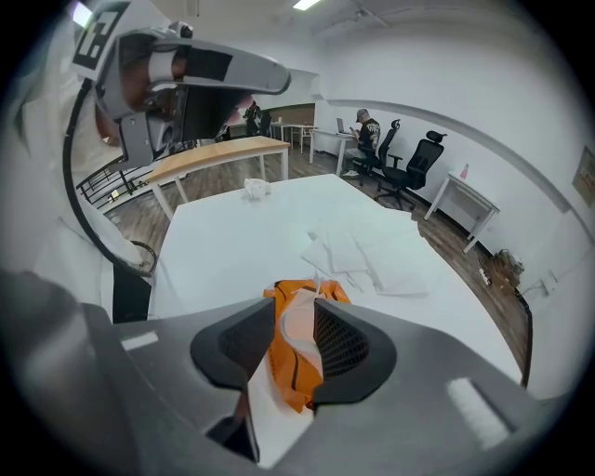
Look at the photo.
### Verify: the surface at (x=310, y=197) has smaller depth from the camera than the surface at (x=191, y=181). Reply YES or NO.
YES

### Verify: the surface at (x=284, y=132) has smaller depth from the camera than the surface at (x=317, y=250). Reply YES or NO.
NO

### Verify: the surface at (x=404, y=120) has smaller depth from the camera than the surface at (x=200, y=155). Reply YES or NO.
NO

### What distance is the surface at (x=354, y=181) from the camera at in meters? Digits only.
2.05

